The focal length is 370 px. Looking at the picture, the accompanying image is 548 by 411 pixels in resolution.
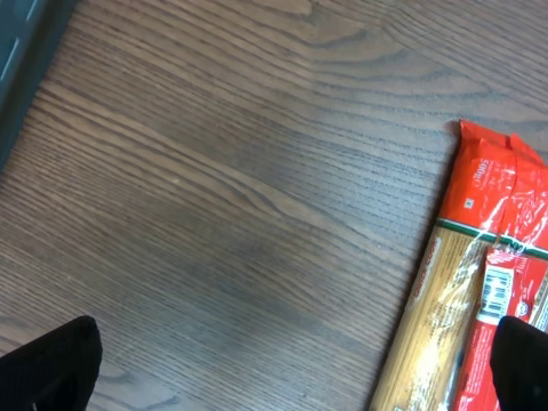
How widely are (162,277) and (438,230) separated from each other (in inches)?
7.33

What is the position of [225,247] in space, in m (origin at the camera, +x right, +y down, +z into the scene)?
(-0.033, 0.028, 0.256)

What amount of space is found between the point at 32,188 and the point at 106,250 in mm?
67

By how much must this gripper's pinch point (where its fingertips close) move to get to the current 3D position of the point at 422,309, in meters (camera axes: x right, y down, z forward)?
(0.089, 0.031, 0.130)

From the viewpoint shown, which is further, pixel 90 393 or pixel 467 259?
pixel 467 259

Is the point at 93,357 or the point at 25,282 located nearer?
the point at 93,357

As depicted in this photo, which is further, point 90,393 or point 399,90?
point 399,90

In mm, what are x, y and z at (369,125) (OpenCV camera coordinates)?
(64, -54, 247)

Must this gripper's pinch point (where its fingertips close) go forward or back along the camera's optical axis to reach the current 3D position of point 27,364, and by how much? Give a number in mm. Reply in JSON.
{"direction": "back", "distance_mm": 23}

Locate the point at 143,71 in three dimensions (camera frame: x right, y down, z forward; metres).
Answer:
(-0.088, -0.091, 0.254)

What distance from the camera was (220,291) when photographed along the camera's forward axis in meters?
0.257

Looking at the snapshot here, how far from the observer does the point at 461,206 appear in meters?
0.219

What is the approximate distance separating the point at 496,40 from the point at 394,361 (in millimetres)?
222

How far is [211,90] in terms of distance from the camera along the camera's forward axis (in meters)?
0.252

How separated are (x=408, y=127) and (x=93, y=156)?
215 mm

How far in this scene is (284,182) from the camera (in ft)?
0.825

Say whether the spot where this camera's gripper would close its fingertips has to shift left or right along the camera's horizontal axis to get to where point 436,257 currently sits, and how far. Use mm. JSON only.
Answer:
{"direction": "right", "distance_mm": 97}

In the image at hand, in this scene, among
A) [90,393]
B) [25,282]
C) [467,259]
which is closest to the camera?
[90,393]

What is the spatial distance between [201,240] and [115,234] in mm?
60

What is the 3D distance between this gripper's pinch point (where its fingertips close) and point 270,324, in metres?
0.168

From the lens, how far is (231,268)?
0.256 metres

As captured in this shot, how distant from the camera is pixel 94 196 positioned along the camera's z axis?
0.851 feet

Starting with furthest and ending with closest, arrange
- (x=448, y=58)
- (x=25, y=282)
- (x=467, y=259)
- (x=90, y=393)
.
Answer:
1. (x=25, y=282)
2. (x=448, y=58)
3. (x=467, y=259)
4. (x=90, y=393)

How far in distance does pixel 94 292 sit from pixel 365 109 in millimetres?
226

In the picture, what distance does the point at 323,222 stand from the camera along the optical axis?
9.88 inches

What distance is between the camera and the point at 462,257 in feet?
0.706

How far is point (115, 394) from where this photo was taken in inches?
10.43
